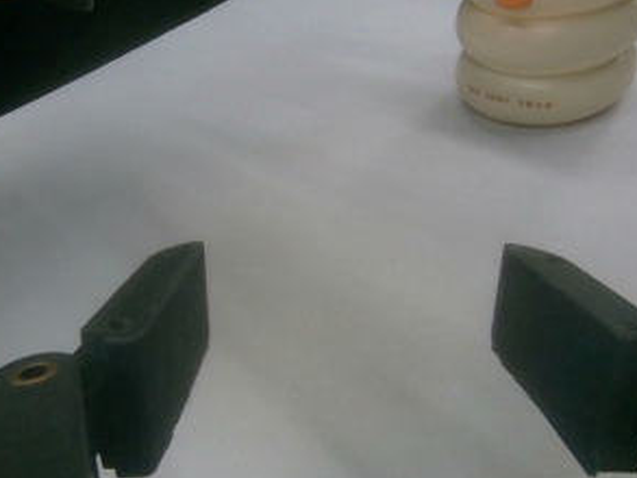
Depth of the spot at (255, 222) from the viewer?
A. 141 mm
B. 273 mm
B

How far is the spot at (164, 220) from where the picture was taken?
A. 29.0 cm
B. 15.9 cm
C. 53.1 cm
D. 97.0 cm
A

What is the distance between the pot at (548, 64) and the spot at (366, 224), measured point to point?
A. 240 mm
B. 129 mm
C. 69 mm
B

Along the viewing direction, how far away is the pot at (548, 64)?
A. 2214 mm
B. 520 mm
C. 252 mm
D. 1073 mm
C

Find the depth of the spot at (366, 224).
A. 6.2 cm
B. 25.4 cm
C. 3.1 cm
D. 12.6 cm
B

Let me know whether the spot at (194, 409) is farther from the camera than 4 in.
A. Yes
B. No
A

